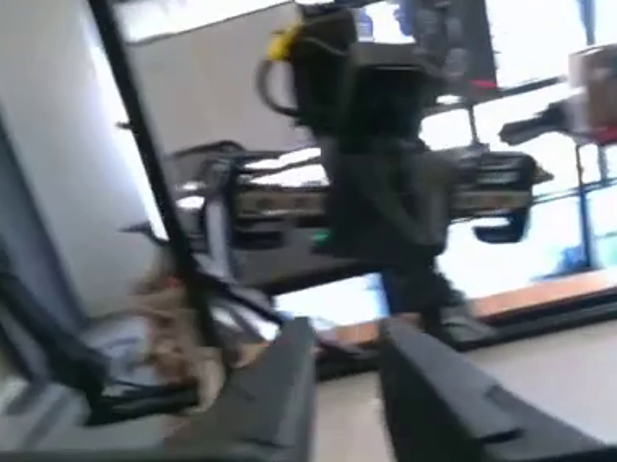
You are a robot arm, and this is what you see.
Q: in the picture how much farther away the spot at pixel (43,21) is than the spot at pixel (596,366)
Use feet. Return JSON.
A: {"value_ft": 8.7}
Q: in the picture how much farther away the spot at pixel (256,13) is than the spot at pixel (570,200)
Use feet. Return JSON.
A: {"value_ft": 1.5}
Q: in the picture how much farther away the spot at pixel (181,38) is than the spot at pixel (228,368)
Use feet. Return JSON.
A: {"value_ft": 8.5}
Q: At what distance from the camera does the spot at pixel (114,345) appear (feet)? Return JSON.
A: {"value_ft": 11.6}
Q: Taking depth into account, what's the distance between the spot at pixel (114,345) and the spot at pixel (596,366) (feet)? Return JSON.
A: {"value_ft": 10.9}
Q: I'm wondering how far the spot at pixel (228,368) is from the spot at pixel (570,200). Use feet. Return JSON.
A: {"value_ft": 8.8}
